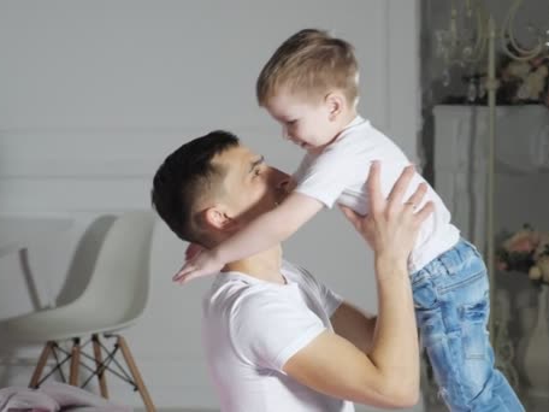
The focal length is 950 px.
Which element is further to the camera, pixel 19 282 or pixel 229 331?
pixel 19 282

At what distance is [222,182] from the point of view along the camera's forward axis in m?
1.41

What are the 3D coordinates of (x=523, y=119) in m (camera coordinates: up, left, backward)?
(0.38, -1.09, -4.15)

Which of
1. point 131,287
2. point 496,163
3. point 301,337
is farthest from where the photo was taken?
point 496,163

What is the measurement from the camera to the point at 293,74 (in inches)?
59.2

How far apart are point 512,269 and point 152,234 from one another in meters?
1.46

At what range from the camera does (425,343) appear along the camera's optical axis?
1.64 meters

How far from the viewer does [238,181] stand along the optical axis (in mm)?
1422

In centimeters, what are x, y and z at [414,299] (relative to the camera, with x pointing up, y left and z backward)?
(-16, -24, -163)

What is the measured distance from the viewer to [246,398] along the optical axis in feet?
4.47

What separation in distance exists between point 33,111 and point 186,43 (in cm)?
66

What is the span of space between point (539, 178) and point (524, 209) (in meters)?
0.16

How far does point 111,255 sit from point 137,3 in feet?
3.19

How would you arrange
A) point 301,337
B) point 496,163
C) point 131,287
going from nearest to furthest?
point 301,337 < point 131,287 < point 496,163

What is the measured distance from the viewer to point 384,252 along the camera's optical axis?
4.58ft

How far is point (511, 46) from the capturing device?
165 inches

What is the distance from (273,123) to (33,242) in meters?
1.00

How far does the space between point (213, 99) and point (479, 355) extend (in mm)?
2209

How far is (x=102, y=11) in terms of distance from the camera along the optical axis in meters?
3.69

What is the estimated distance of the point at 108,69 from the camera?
371 cm

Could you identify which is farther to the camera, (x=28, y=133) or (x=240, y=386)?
(x=28, y=133)

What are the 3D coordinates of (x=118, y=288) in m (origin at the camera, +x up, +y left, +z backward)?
(-0.31, 0.58, -3.56)

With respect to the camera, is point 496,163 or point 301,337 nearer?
point 301,337
